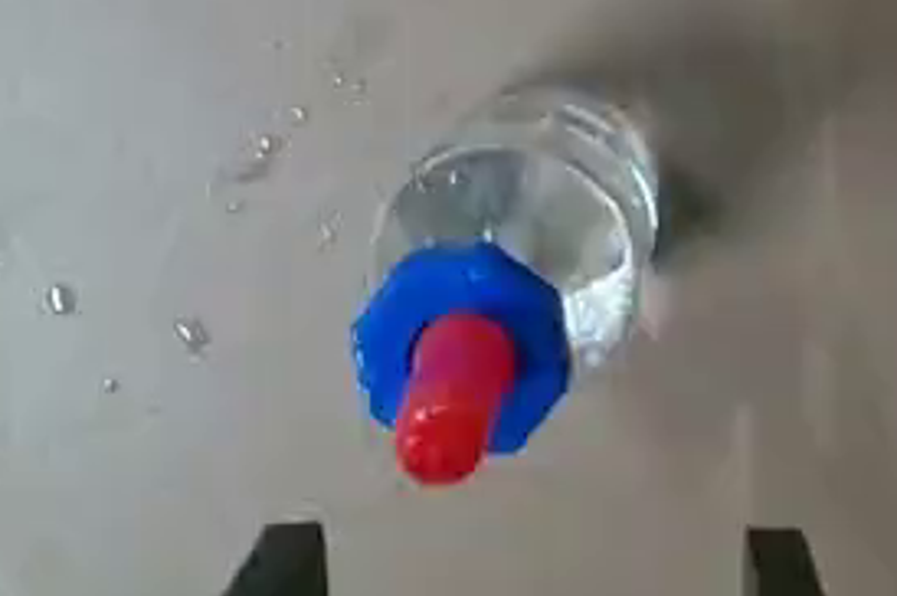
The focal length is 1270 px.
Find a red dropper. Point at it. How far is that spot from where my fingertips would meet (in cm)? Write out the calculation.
Where the fingertips would meet: pixel (540, 580), depth ≈ 15.6 cm
Red dropper: pixel (463, 361), depth ≈ 19.1 cm
Forward = object depth − fingertip depth = 19.1 − 15.6 = 3.5 cm
Right of the fingertips ≈ -1.3 cm
Down from the fingertips ≈ -2.1 cm
Straight-line distance = √(forward² + right² + down²) = √(3.5² + (-1.3)² + (-2.1)²) = 4.3 cm
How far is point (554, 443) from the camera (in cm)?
32.5
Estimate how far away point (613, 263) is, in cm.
24.7
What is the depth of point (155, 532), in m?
0.338
